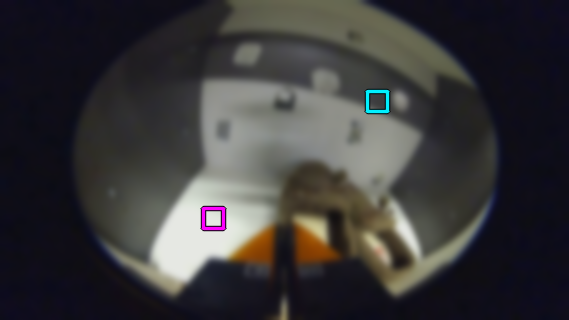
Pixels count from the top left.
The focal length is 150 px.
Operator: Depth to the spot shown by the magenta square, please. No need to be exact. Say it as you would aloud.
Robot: eighteen centimetres
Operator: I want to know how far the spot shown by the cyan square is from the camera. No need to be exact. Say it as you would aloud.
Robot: twenty centimetres
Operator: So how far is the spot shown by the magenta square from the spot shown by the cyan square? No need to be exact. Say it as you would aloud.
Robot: thirty-six centimetres
